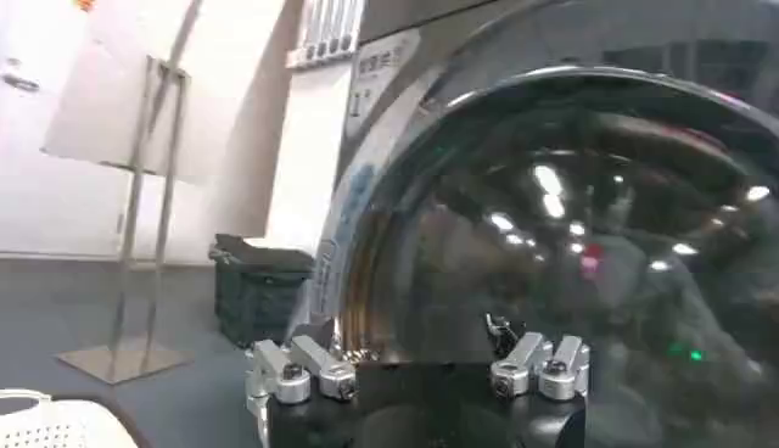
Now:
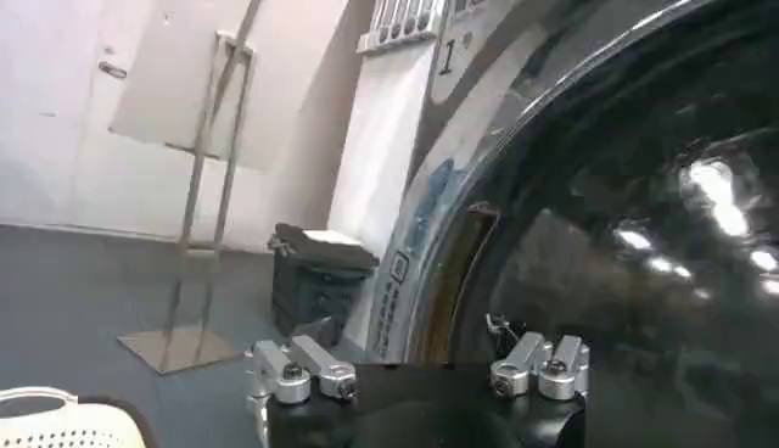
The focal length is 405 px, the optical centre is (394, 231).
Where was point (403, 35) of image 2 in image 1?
[328, 54]
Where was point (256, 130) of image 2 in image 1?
[192, 146]
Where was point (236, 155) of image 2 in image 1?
[174, 170]
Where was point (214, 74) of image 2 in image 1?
[149, 93]
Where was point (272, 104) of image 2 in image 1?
[206, 120]
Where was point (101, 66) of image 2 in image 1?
[6, 78]
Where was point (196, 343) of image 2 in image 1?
[142, 354]
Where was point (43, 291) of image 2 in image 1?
out of view
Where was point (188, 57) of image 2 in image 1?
[121, 79]
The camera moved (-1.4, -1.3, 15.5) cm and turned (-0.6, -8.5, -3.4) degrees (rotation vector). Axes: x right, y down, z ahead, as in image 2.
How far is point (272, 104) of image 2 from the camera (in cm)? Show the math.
Same point in image 1: (206, 120)
Lens distortion: small
With the camera's turn undone = (206, 120) rotated by (0.6, 8.5, 3.4) degrees = (281, 113)
Disparity in x = 281 - 272 = 9 px, too small to triangulate
Estimated depth ≈ 137.4 cm
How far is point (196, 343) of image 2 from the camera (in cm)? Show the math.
Same point in image 1: (142, 354)
Lens distortion: small
With the camera's turn undone = (142, 354) rotated by (0.6, 8.5, 3.4) degrees = (213, 328)
Disparity in x = 213 - 196 = 17 px
Pixels from centre = 213 - 394 = -181 px
Depth = (focal length × move right - pixels from centre × move ahead) / disparity = (405 × (-1.4) - (-181) × 15.5) / 17 = (-567 - (-2805.5)) / 17 = 2238.5 / 17 = 131.7 cm
